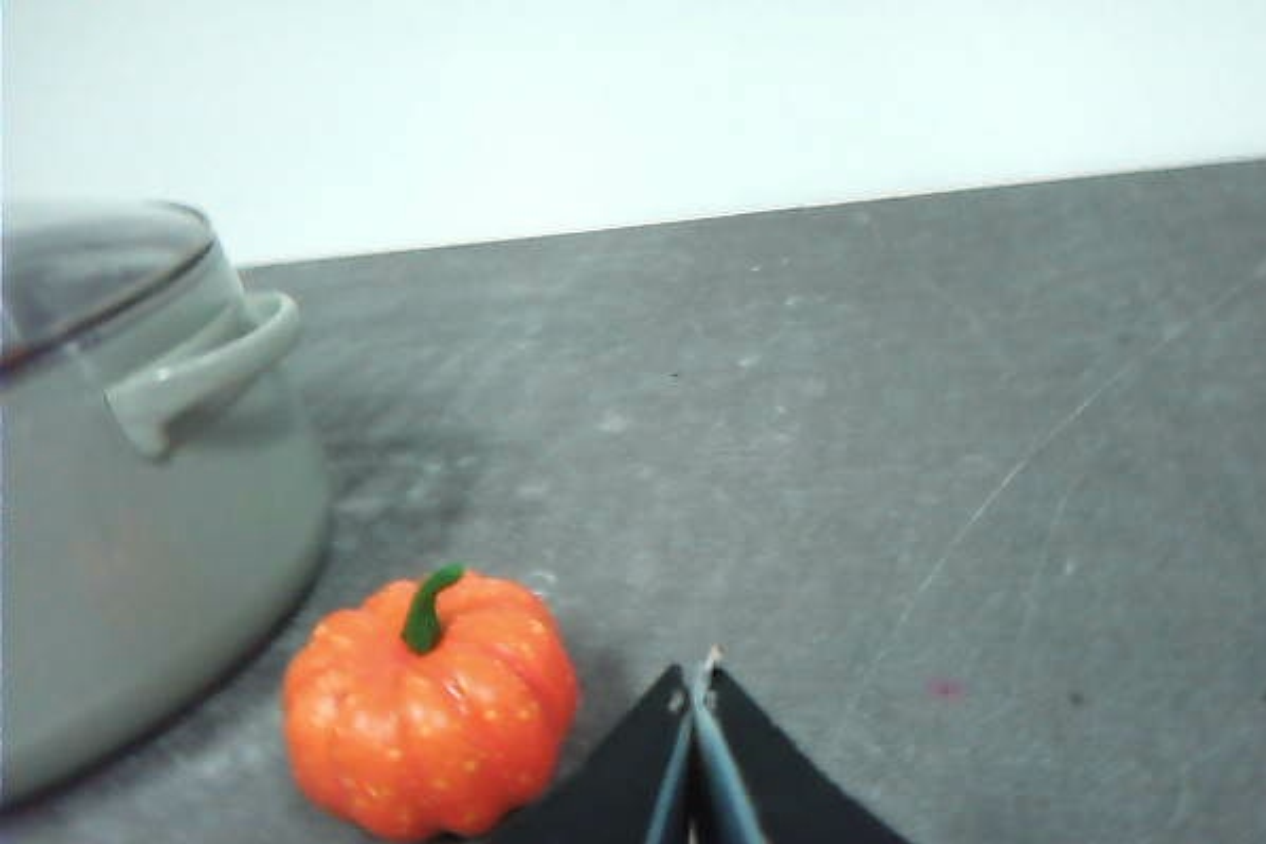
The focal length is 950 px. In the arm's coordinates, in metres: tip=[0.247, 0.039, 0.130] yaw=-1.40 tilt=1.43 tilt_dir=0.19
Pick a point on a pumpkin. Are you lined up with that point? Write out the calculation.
Pumpkin: pixel (430, 709)
Where the gripper would land if it went straight down: below the image
Error right in the image ~ -0.080 m
Error up in the image ~ 0.090 m
Image right, in the arm's axes = (cos(yaw), sin(yaw)) = (cos(-1.40), sin(-1.40)) = (0.170, -0.985)
Image up, in the arm's axes = (-sin(yaw), cos(yaw)) = (0.985, 0.170)
Move = error right * image right + error up * image up = -0.080 * (0.170, -0.985) + 0.090 * (0.985, 0.170) = (0.075, 0.094) m
Target = tip + move = (0.247, 0.039) + (0.075, 0.094) = (0.322, 0.133) m
Distance to move = sqrt(0.075**2 + 0.094**2) = 0.120 m
Lined up (within 0.02 m)? 0.120 >= 0.02, so no
